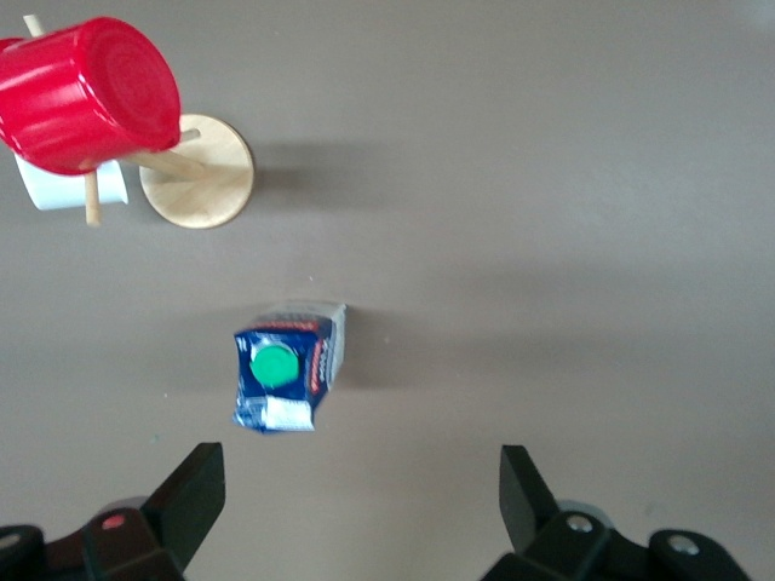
(1) What's the minimum gripper opening that fits around the green cap?
1. 3.6 cm
2. 7.2 cm
Solution: 1
(2) Report the depth value at the green cap.
1. 35.9 cm
2. 4.7 cm
3. 9.2 cm
4. 18.2 cm
Solution: 1
